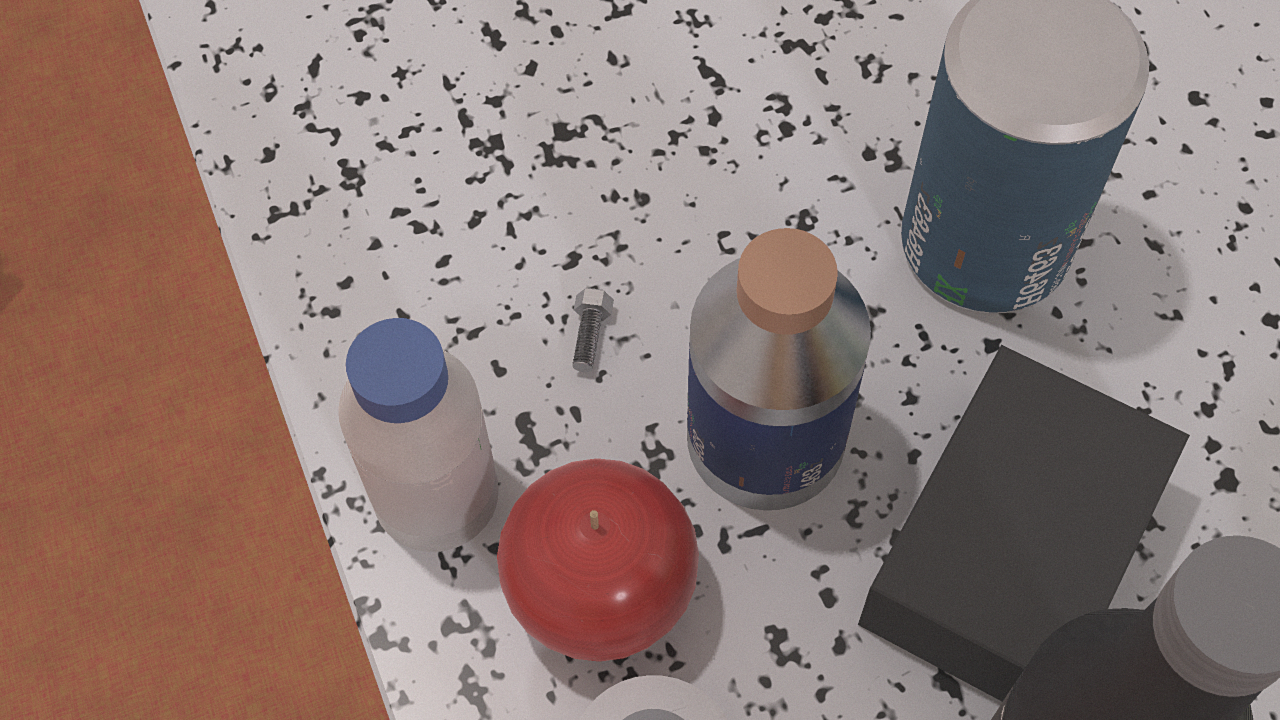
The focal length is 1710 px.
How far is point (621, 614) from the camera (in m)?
0.543
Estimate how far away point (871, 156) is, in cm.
68.0
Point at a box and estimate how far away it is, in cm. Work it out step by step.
Position in the image: (1020, 523)
Opposite edges: (949, 672), (1098, 391)
Size in pixels = sqrt((1098 - 949)^2 + (672 - 391)^2) = 318 px
Real size: about 10.9 cm
Depth = focal length * real size / size in pixels = 1710 * 10.9 / 318 = 58.6 cm
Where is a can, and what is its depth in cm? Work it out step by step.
Position in the image: (1019, 146)
Opposite edges: (924, 127), (1110, 172)
Size in pixels = sqrt((1110 - 924)^2 + (172 - 127)^2) = 191 px
Real size: about 6.3 cm
Depth = focal length * real size / size in pixels = 1710 * 6.3 / 191 = 56.4 cm
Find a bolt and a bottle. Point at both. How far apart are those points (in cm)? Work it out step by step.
Bolt: pixel (590, 325), depth: about 63.7 cm
Bottle: pixel (417, 436), depth: about 53.4 cm
Gap across the image: about 6.3 cm
Depth gap = 63.7 - 53.4 = 10.3 cm
Total distance = sqrt(gap across the image^2 + depth gap^2) = sqrt(6.3^2 + 10.3^2) = 12.1 cm
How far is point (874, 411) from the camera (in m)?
0.630
